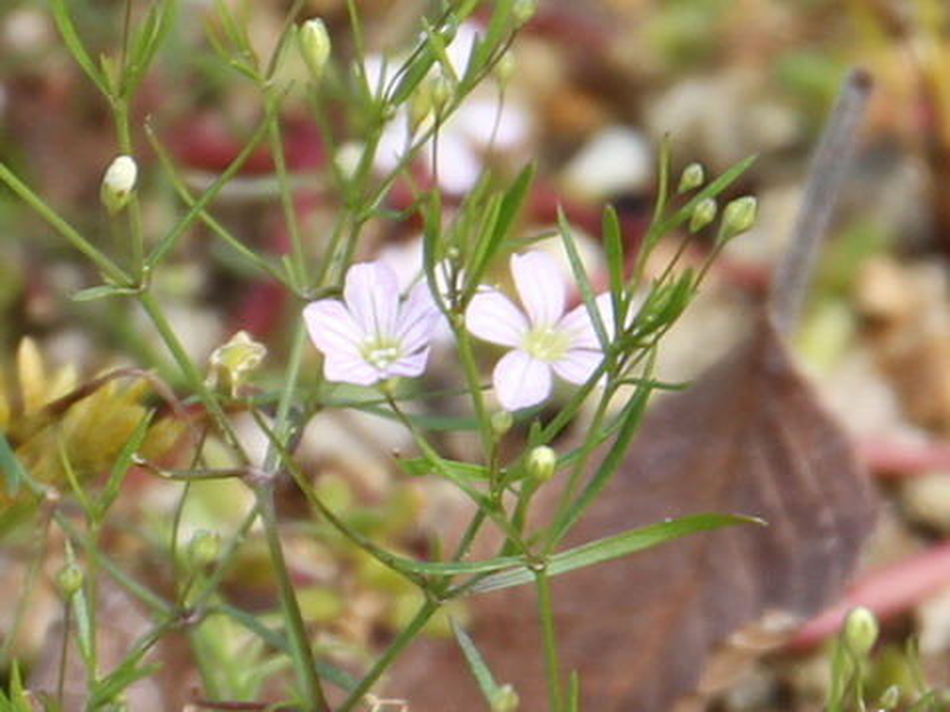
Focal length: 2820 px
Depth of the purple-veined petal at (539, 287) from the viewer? 5.7 in
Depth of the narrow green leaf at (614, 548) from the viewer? 5.5 in
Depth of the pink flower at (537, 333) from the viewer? 5.7 in
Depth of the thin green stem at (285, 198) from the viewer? 5.7 in
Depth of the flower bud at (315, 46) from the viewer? 5.6 in
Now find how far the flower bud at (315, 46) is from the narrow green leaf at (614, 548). 1.2 in
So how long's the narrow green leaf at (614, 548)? 0.6 in
